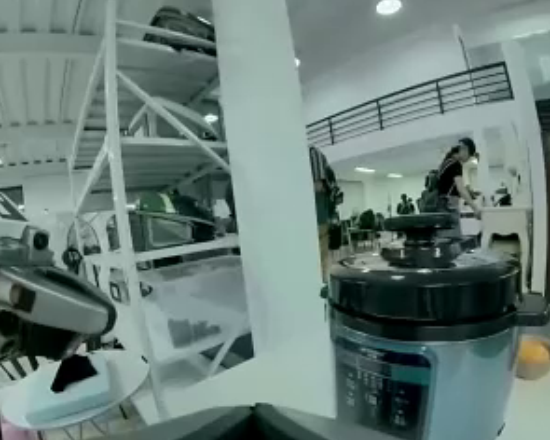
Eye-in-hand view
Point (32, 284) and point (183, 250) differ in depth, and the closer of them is point (32, 284).
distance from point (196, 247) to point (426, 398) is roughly 996 millimetres
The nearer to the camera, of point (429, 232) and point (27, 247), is point (27, 247).
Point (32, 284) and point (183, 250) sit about 919 millimetres from each other.
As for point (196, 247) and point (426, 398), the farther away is point (196, 247).
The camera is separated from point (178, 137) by 1165 millimetres.
